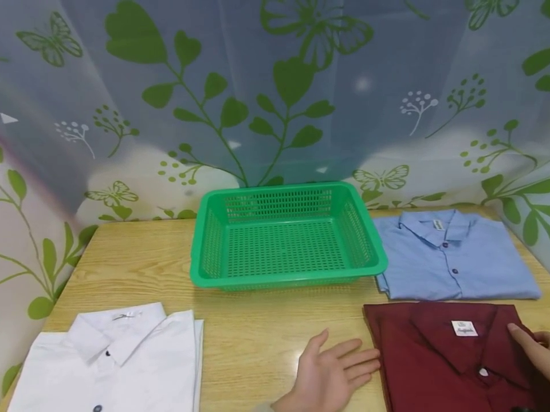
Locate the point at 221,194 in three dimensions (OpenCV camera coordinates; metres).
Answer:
(-0.121, -0.029, 0.652)

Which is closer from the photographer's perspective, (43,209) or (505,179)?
(43,209)

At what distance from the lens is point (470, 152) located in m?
0.567

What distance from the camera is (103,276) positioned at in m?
0.616

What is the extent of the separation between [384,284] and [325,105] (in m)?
0.390

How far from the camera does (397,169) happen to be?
0.603 m

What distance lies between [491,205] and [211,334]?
73.4cm

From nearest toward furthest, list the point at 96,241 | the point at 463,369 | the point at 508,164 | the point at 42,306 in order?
the point at 463,369, the point at 42,306, the point at 508,164, the point at 96,241

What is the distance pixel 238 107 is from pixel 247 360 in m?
0.479

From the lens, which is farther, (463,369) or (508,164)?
(508,164)

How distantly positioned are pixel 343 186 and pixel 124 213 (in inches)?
20.95

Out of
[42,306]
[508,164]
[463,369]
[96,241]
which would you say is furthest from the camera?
[96,241]

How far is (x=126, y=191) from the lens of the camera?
2.130 feet

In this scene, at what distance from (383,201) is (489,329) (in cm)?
34.2

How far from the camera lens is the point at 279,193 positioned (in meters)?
0.669

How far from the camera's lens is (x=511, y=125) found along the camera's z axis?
532 millimetres

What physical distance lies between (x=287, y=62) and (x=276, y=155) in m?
0.199

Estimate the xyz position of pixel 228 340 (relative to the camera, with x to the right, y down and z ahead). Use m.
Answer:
(-0.083, 0.266, 0.509)

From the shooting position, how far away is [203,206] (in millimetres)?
616

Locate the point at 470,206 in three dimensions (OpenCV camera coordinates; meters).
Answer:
(0.495, 0.001, 0.743)

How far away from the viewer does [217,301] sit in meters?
0.564

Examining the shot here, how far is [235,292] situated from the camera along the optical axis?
0.574m

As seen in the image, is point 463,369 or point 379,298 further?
point 379,298
